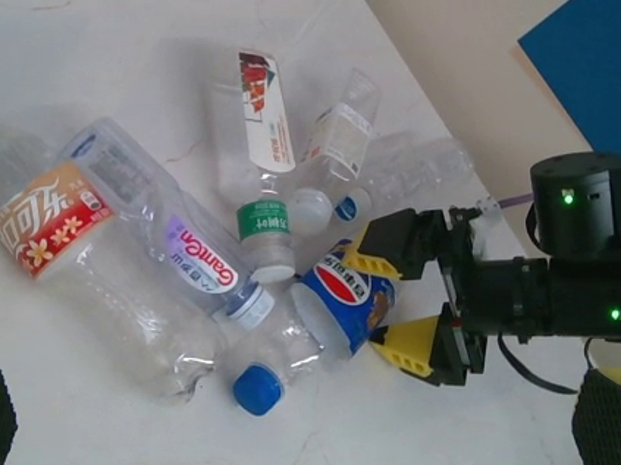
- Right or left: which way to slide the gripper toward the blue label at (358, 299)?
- Right
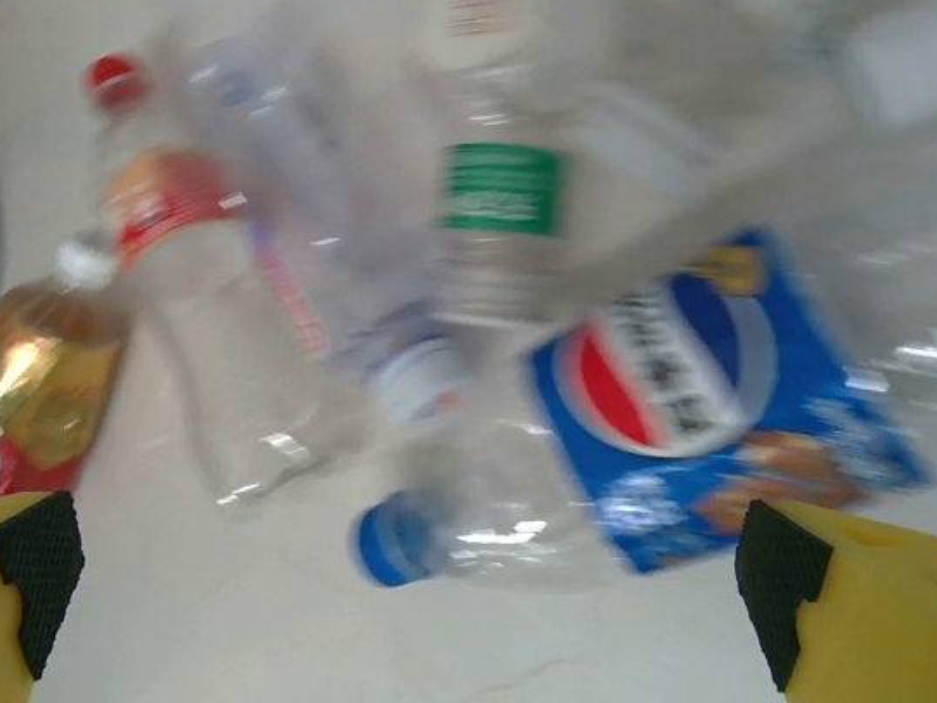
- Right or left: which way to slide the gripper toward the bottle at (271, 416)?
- Left
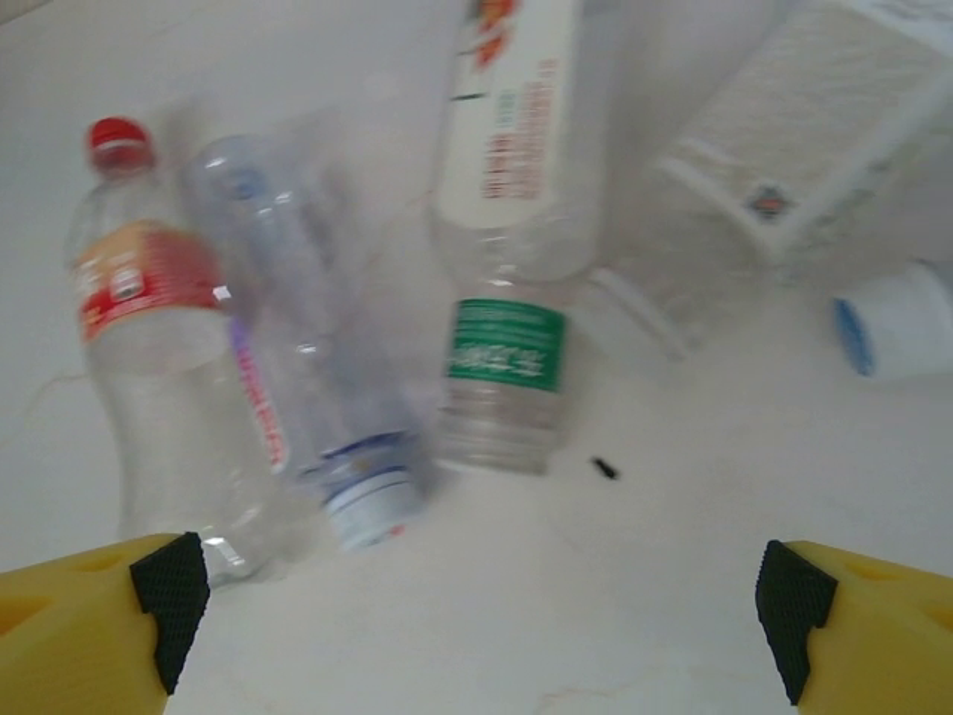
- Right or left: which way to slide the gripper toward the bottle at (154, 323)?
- Left
